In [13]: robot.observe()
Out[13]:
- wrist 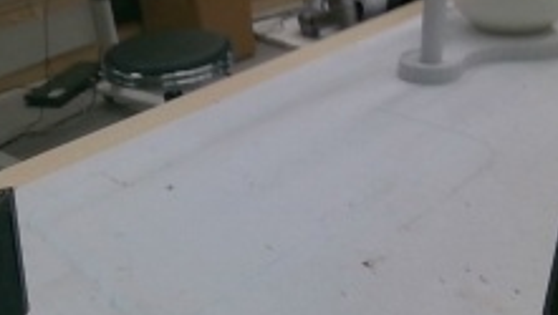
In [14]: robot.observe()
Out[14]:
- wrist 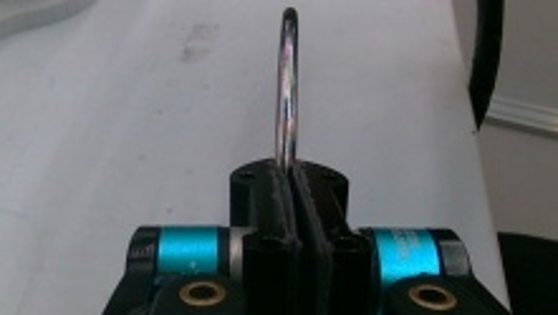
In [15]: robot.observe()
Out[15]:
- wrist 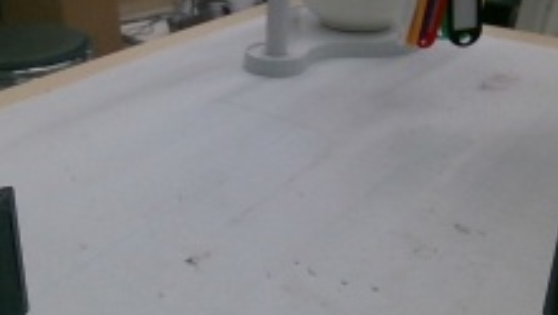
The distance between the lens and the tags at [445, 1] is 0.37 metres.
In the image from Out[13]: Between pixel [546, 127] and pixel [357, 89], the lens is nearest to pixel [546, 127].
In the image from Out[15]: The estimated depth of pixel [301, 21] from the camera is 0.62 metres.
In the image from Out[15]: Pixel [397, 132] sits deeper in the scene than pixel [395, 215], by 0.09 metres.
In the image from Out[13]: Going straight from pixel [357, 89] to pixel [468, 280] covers 0.27 metres.
